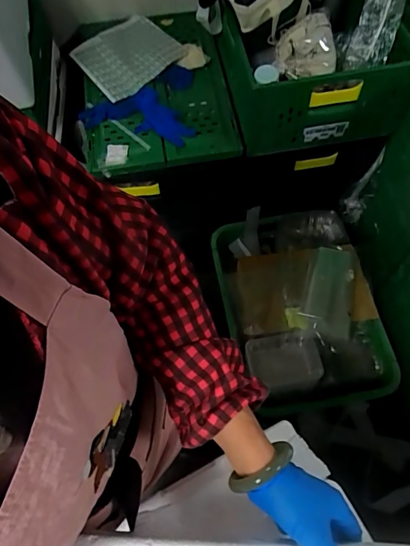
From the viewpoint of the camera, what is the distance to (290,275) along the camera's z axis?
3.266 ft

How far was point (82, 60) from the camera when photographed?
42.65 inches

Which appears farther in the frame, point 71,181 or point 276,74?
point 276,74

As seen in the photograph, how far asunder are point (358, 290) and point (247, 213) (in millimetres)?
348

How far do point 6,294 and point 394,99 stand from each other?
86.3 centimetres

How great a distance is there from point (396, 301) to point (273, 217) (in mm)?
388

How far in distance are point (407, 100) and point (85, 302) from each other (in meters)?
0.836

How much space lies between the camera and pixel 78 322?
282 millimetres

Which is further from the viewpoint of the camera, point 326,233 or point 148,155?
point 326,233

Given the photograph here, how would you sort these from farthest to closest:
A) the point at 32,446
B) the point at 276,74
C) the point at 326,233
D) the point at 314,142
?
the point at 326,233
the point at 314,142
the point at 276,74
the point at 32,446

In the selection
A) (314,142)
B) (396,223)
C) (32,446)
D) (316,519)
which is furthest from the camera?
(396,223)

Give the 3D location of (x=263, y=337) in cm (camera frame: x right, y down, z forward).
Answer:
(13.7, 15.3, 97.9)

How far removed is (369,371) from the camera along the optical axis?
3.410ft

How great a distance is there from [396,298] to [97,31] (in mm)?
1053

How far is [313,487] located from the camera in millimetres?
392

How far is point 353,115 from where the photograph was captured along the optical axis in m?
0.868

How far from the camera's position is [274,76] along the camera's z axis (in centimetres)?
78.6

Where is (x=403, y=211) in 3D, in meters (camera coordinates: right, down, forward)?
(0.471, -0.145, 0.980)

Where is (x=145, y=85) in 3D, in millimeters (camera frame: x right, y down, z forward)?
(-146, -462, 1020)

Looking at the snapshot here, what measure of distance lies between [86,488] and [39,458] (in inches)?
3.12

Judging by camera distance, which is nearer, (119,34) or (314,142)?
(314,142)

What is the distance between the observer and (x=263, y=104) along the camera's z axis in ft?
2.858

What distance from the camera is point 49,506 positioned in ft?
0.847
